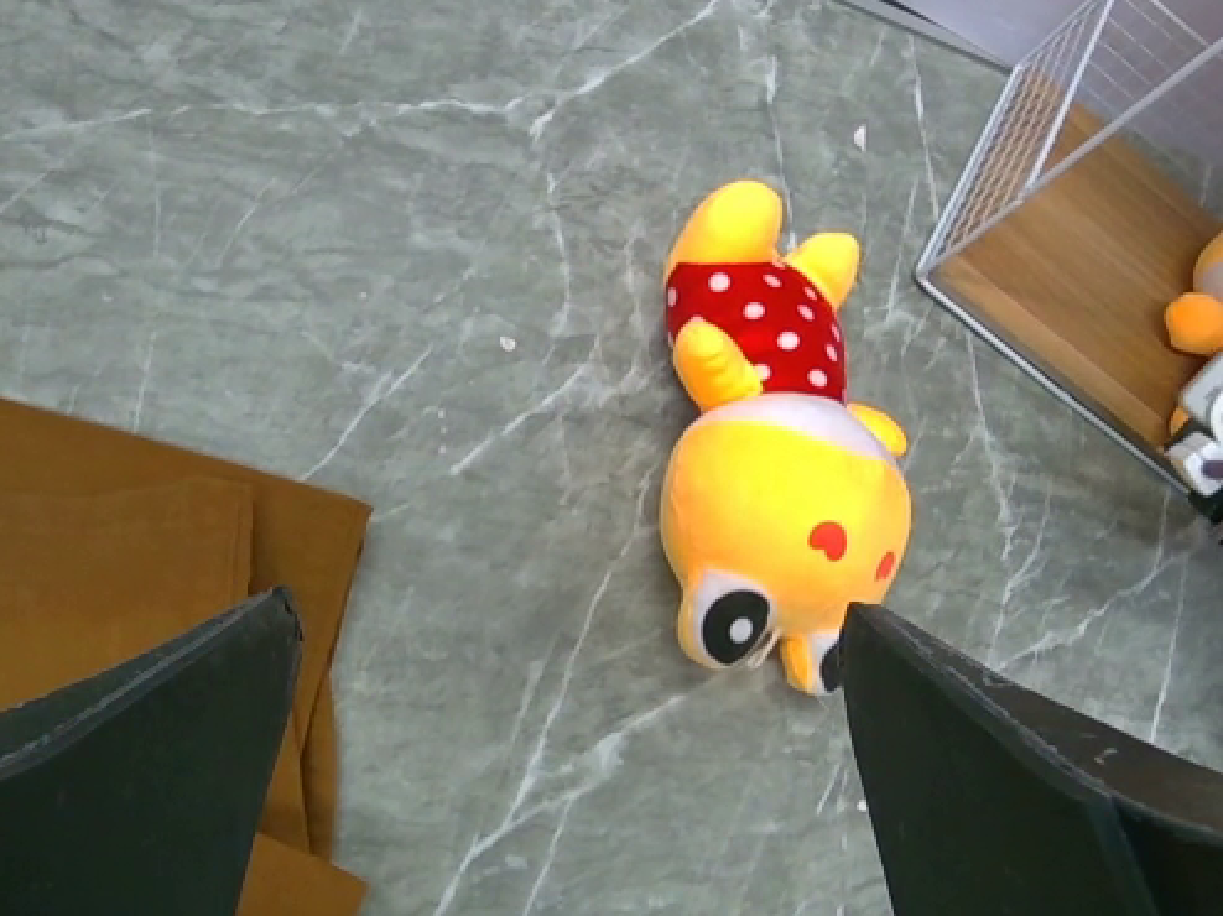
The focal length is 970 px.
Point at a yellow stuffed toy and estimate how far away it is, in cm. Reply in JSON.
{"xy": [788, 501], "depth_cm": 35.3}
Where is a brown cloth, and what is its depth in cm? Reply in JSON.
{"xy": [100, 531], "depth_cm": 30.0}
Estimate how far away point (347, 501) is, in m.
0.361
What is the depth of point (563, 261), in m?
0.449
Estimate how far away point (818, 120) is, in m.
0.531
